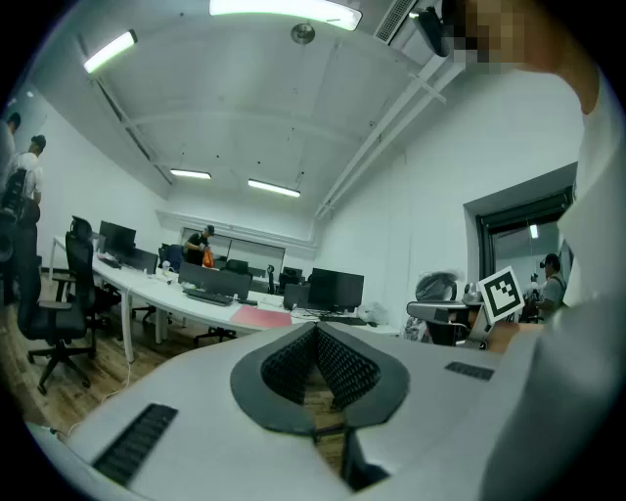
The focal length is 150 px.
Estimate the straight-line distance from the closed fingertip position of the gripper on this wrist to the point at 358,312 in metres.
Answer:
1.495

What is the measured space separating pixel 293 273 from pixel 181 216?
379.7cm

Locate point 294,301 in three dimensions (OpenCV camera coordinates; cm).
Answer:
(-20.2, 54.7, 149.8)

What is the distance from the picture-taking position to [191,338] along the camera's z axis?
1499 mm

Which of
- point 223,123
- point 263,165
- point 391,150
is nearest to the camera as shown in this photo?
point 391,150

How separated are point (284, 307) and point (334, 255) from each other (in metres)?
2.048

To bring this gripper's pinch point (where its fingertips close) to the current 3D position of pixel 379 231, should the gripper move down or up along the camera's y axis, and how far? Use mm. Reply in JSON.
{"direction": "up", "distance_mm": 306}

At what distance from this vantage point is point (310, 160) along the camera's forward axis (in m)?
2.880

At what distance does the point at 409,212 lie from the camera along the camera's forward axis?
4.580 ft

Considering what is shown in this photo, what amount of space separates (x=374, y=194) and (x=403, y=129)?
1.074 m

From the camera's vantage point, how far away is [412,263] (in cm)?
125.5

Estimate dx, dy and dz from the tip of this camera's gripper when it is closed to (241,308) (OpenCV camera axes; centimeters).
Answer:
(-63.2, 44.9, 102.8)

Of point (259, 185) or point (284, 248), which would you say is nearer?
point (259, 185)

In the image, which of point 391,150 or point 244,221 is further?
point 244,221

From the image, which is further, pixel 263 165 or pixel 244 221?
pixel 244 221

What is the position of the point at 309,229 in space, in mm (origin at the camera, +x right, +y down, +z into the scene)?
(-141, -650, 4569)

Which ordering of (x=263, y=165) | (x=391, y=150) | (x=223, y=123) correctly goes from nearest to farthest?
(x=391, y=150) < (x=223, y=123) < (x=263, y=165)

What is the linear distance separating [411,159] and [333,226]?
2.526 m

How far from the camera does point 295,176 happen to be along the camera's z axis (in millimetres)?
3436

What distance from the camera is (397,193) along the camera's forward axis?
1614 mm

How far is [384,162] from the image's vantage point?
77.13 inches

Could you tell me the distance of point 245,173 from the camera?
3.446 meters

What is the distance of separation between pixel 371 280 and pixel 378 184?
1.461 metres

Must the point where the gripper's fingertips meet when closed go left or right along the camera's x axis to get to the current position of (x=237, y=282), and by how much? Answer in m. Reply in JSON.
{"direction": "left", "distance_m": 0.797}

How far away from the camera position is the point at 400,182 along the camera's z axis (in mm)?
1577

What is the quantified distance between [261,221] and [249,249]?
970 mm

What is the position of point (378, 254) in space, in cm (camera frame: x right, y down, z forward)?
(81.9, 6.1, 179.9)
